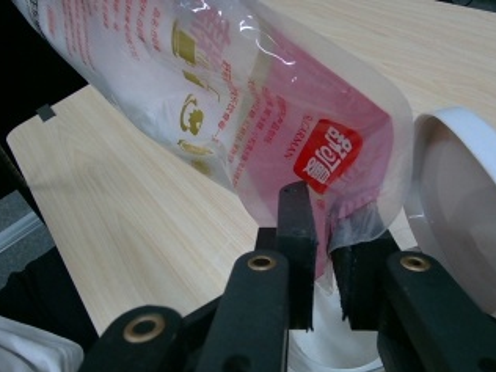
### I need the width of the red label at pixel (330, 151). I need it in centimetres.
1.4 centimetres

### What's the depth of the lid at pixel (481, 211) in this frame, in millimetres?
117 millimetres

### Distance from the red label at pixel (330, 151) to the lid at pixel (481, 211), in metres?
0.061 metres

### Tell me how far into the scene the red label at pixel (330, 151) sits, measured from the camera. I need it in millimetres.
96 millimetres

